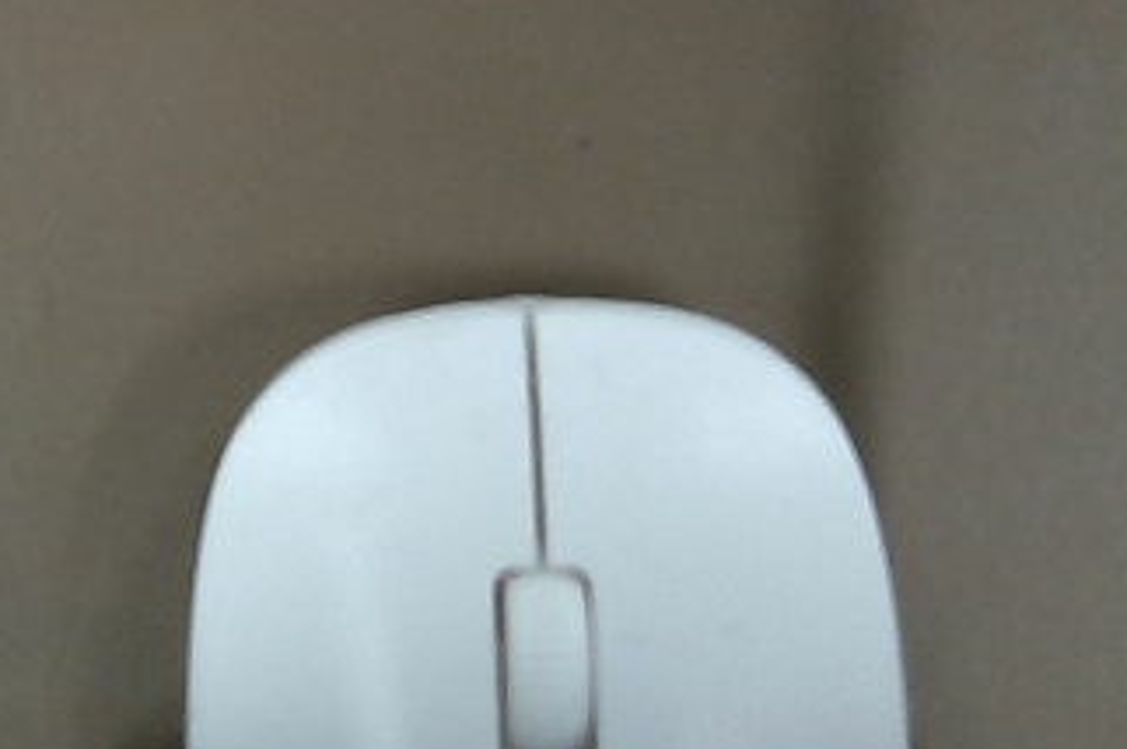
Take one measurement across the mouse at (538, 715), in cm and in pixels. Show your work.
True size ≈ 5.7 cm
Edges: (187, 715), (904, 715)
Size in pixels = 904 - 187 = 717 px
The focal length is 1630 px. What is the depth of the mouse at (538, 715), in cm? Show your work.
Depth = focal length × true size / size in pixels = 1630 × 5.7 / 717 = 13.0 cm
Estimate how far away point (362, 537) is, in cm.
12.8
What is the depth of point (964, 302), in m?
0.146
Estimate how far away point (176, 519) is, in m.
0.150
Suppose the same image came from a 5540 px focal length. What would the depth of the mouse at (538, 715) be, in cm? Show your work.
Depth = focal length × true size / size in pixels = 5540 × 5.7 / 717 = 44.0 cm
